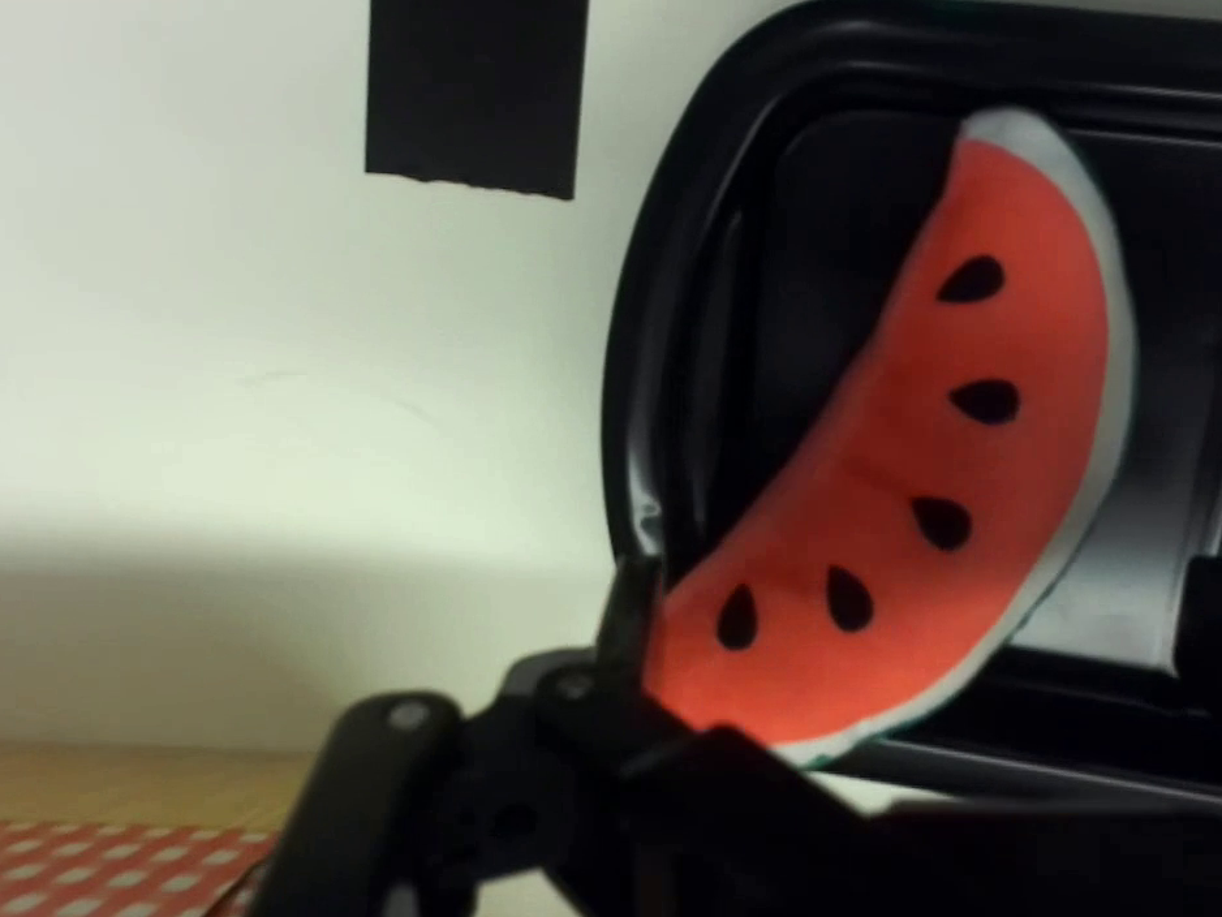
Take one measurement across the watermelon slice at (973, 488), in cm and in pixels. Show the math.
True span ≈ 5.1 cm
Endpoints: (831, 399), (1073, 551)
Span in the image = √((1073 − 831)² + (551 − 399)²) = 286 px
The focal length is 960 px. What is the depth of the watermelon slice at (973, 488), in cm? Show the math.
Distance = focal length × true span ÷ span in the image = 960 × 5.1 ÷ 286 = 17.1 cm
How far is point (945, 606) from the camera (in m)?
0.162
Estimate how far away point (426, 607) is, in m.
0.244
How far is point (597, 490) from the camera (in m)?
0.229
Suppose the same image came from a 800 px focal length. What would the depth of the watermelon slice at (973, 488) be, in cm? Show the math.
Distance = focal length × true span ÷ span in the image = 800 × 5.1 ÷ 286 = 14.3 cm
